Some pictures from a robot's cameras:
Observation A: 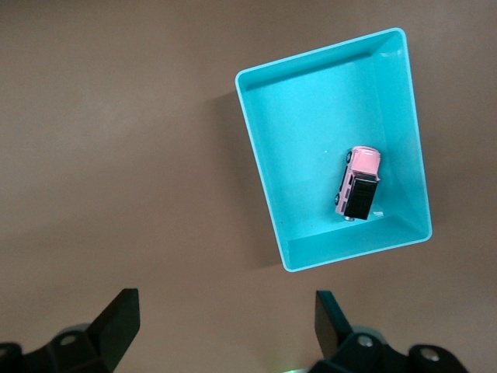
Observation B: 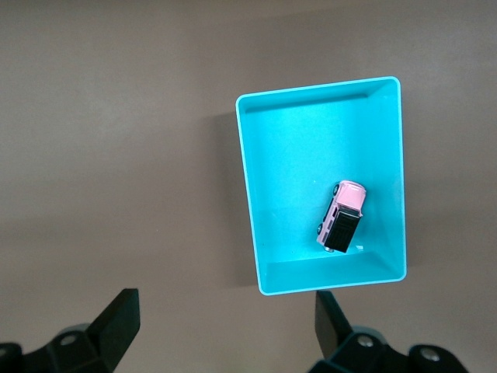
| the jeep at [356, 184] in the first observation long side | 124mm. |
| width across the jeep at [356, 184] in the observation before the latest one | 55mm. |
